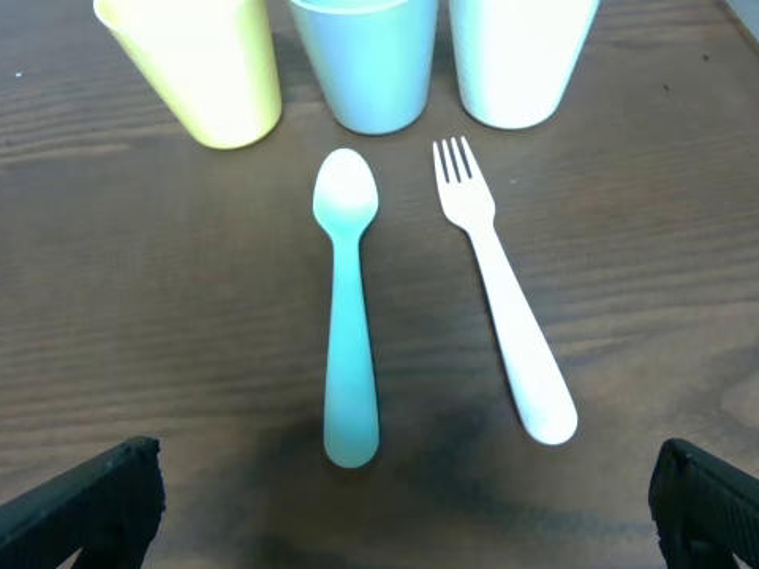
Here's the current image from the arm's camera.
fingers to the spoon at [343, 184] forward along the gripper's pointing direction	191 mm
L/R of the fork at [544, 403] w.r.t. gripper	right
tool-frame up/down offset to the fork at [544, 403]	60 mm down
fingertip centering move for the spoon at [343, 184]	28 mm left, 2 mm up
